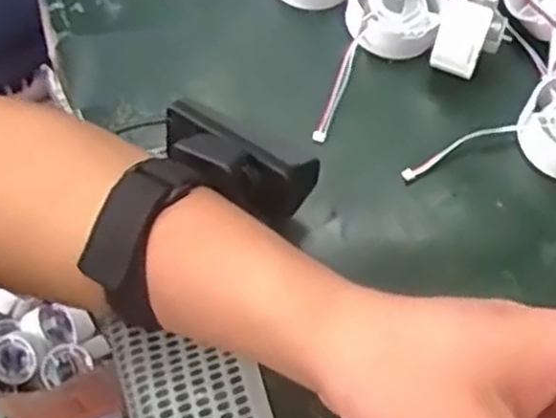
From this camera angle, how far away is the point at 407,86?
1.380 feet

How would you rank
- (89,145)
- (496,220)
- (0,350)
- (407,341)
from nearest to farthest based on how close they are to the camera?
(407,341)
(89,145)
(496,220)
(0,350)

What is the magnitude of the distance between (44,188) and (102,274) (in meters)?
0.053

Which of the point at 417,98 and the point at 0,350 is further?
the point at 0,350

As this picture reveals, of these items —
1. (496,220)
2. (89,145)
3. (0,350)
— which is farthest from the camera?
(0,350)

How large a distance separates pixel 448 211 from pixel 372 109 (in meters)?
0.070

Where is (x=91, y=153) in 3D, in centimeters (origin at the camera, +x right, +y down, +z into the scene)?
(-8.0, -2.4, 33.6)

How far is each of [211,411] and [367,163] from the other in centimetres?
15.0

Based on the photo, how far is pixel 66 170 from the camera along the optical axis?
0.331m

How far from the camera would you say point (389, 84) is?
0.419 meters

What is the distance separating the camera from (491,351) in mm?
245

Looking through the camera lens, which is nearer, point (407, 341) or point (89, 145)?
point (407, 341)

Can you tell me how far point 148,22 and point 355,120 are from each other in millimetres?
134

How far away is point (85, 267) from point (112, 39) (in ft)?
0.580

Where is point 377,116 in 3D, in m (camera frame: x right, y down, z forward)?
(0.054, -0.050, 0.411)

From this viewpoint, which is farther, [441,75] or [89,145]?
[441,75]

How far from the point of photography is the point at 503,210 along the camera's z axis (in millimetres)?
386

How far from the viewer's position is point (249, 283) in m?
0.281

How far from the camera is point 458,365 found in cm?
24.3

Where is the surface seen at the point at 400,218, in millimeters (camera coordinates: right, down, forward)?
(63, 5, 390)

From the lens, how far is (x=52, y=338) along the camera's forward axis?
92.6cm

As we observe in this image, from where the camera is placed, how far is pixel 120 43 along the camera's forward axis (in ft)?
1.414

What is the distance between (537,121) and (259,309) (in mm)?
198
